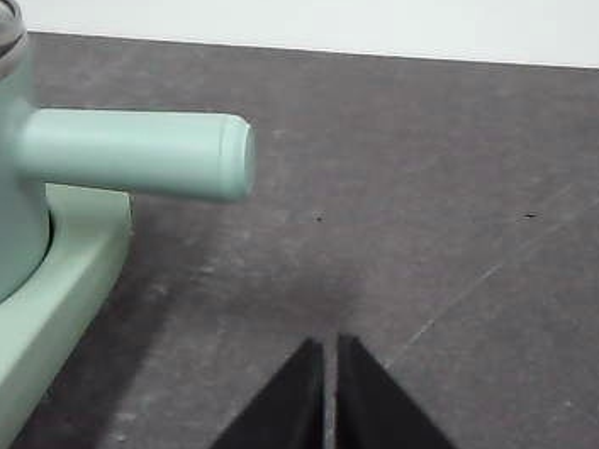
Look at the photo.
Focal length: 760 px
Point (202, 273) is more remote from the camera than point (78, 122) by 12.6 centimeters.
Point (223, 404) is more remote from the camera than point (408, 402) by 21.9 centimeters.
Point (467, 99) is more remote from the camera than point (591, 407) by 29.9 centimeters.
